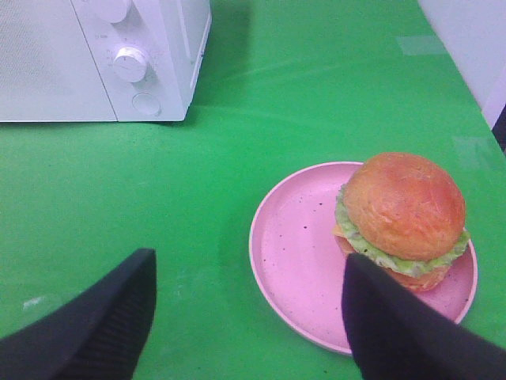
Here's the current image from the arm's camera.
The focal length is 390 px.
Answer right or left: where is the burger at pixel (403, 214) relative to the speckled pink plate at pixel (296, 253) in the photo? Right
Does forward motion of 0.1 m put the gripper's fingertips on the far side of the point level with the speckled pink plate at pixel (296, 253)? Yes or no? No
